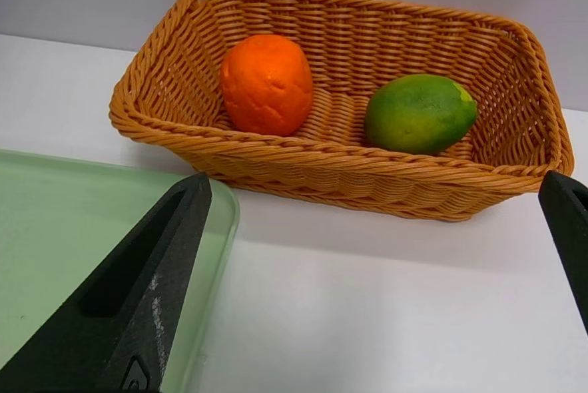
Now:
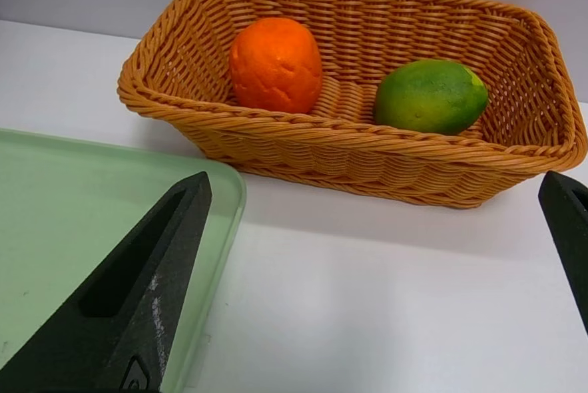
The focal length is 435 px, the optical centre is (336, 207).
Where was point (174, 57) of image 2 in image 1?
[165, 76]
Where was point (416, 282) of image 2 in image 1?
[408, 297]
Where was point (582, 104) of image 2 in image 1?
[569, 117]
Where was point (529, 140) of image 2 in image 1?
[517, 155]
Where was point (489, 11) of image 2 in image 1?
[478, 23]
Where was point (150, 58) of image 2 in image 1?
[141, 79]
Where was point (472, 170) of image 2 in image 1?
[461, 189]
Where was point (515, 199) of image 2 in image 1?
[505, 212]
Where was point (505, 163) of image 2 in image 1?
[492, 183]
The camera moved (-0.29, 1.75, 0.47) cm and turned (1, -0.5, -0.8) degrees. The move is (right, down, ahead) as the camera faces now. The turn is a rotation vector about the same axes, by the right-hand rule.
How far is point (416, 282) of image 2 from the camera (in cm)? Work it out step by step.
Match in image 1: (408, 297)
Lens distortion: small
With the camera's turn undone = (408, 297) rotated by (-1, 0.5, 0.8) degrees = (411, 306)
Shift in y = 306 − 282 = 24 px
Pixels from centre = 306 − 207 = 99 px
Depth = (focal length × move down − pixels from centre × move ahead) / shift = (435 × 1.75 − 99 × 0.47) / 24 = (761.25 − 46.53) / 24 = 714.72 / 24 = 29.8 cm
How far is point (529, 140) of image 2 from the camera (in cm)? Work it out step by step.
Match in image 1: (517, 155)
Lens distortion: small
With the camera's turn undone = (517, 155) rotated by (-1, 0.5, 0.8) degrees = (522, 165)
Shift in y = 165 − 140 = 25 px
Pixels from centre = 165 − 207 = -42 px
Depth = (focal length × move down − pixels from centre × move ahead) / shift = (435 × 1.75 − (-42) × 0.47) / 25 = (761.25 − (-19.74)) / 25 = 780.99 / 25 = 31.2 cm
